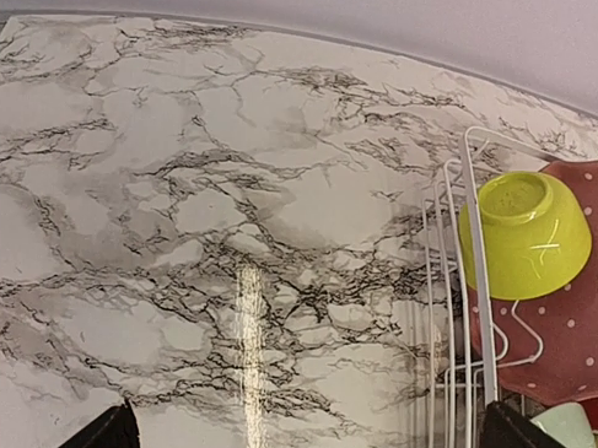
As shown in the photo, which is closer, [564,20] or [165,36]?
[165,36]

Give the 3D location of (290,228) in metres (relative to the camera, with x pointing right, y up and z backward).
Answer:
(-0.007, -0.004, -0.352)

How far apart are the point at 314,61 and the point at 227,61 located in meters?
0.101

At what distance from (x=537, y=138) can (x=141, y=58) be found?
524 millimetres

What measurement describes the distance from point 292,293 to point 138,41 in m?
0.312

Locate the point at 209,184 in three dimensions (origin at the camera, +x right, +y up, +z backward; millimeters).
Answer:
(-77, 34, -349)

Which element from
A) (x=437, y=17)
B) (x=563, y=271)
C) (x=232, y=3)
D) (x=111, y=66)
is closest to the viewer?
(x=563, y=271)

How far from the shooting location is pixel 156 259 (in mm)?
310

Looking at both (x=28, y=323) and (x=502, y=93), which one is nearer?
(x=28, y=323)

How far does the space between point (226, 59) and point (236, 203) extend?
17.4 centimetres

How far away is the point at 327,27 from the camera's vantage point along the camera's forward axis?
1.570 ft

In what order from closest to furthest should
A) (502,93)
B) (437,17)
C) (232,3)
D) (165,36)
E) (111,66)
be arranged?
(111,66) < (165,36) < (232,3) < (437,17) < (502,93)

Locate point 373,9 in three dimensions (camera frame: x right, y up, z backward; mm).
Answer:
(92, 264, -457)

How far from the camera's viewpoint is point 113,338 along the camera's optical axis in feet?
0.906

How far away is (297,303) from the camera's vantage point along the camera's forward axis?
0.326 metres

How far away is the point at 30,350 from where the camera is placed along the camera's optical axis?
25.3cm

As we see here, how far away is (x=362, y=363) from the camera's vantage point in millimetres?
319

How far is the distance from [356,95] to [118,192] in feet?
0.895

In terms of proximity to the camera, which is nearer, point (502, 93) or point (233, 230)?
point (233, 230)

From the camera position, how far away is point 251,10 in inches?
17.67

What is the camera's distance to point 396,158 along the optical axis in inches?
16.51

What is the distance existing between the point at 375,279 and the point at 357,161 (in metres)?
0.120

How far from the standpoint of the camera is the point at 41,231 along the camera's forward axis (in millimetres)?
291
